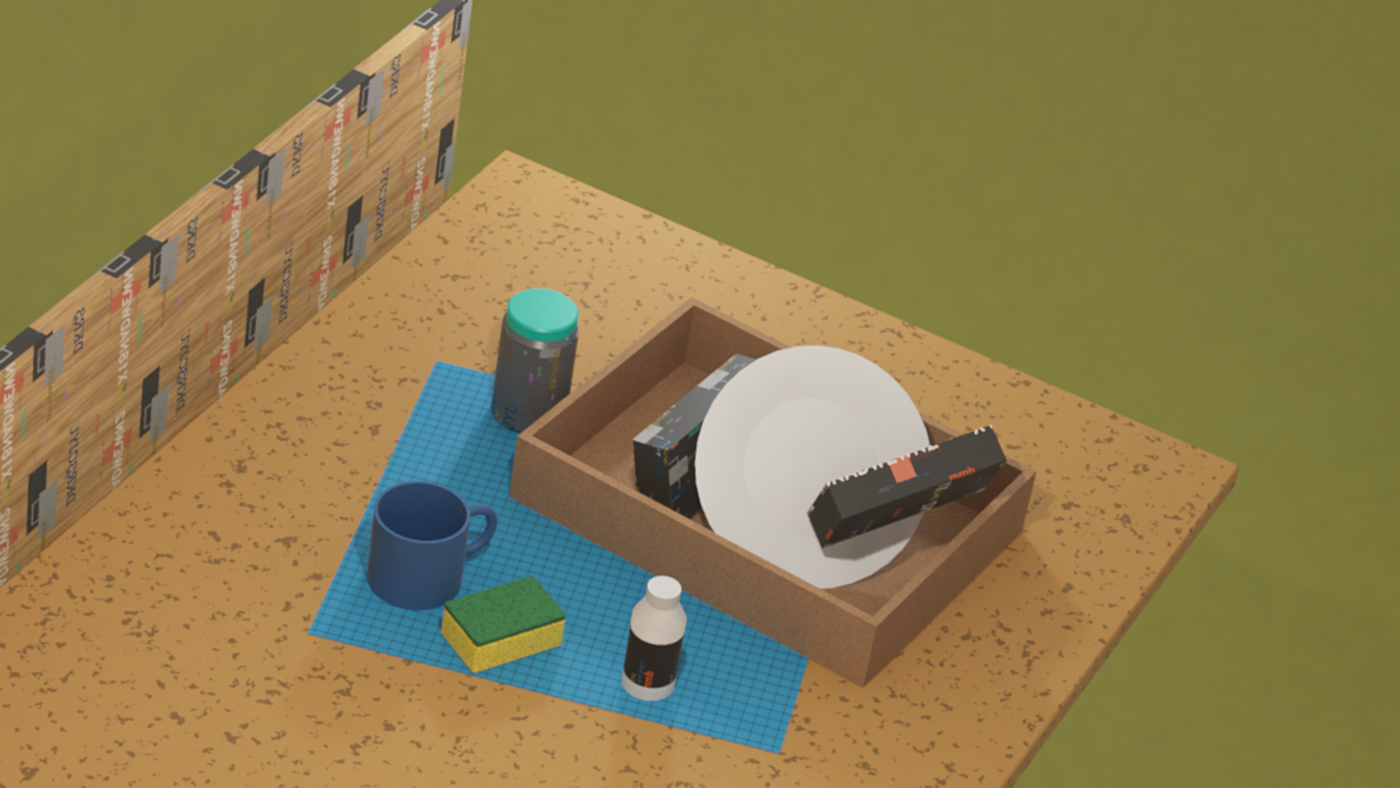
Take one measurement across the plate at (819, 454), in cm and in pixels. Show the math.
Real size ≈ 21.3 cm
Opposite edges: (765, 559), (869, 361)
Apparent size = √((869 − 765)² + (559 − 361)²) = 224 px
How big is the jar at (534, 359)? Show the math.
Real size ≈ 13.8 cm
Opposite edges: (525, 429), (545, 289)
Apparent size = √((545 − 525)² + (429 − 289)²) = 141 px
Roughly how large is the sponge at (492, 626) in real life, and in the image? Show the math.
Real size ≈ 10.5 cm
Opposite edges: (448, 641), (558, 606)
Apparent size = √((558 − 448)² + (641 − 606)²) = 115 px
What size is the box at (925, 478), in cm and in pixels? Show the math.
Real size ≈ 18.9 cm
Opposite edges: (810, 520), (1002, 451)
Apparent size = √((1002 − 810)² + (520 − 451)²) = 204 px
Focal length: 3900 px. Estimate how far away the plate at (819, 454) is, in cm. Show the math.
Depth = focal length × real size / apparent size = 3900 × 21.3 / 224 = 370.8 cm
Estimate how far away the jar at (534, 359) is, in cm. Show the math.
Depth = focal length × real size / apparent size = 3900 × 13.8 / 141 = 381.7 cm
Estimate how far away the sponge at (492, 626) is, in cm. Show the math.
Depth = focal length × real size / apparent size = 3900 × 10.5 / 115 = 356.1 cm
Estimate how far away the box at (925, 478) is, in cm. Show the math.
Depth = focal length × real size / apparent size = 3900 × 18.9 / 204 = 361.3 cm
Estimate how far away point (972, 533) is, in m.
3.65
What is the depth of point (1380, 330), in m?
5.69
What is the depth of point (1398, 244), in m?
5.88
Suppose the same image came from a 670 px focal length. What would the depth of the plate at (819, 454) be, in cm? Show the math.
Depth = focal length × real size / apparent size = 670 × 21.3 / 224 = 63.7 cm
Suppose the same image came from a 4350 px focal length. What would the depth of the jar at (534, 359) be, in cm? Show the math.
Depth = focal length × real size / apparent size = 4350 × 13.8 / 141 = 425.7 cm
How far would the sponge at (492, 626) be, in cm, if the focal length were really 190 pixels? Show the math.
Depth = focal length × real size / apparent size = 190 × 10.5 / 115 = 17.3 cm
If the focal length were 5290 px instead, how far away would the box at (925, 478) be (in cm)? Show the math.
Depth = focal length × real size / apparent size = 5290 × 18.9 / 204 = 490.1 cm
